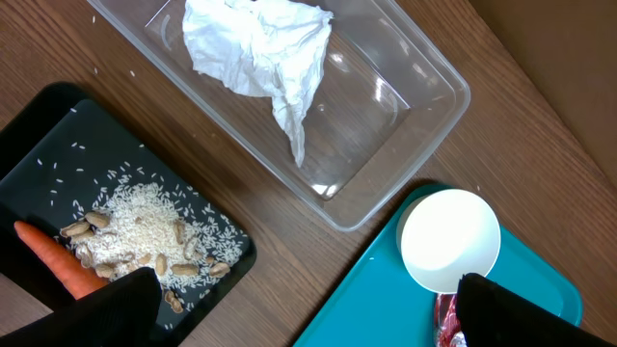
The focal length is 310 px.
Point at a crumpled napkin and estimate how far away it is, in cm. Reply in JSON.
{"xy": [260, 48], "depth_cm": 33.8}
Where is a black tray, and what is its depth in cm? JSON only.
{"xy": [40, 125], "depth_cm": 32.3}
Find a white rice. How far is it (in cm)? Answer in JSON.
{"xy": [145, 224], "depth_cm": 34.8}
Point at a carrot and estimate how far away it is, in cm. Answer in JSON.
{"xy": [56, 259], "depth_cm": 32.7}
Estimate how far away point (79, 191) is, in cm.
34.2
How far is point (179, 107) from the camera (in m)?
0.353
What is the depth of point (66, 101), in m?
0.326
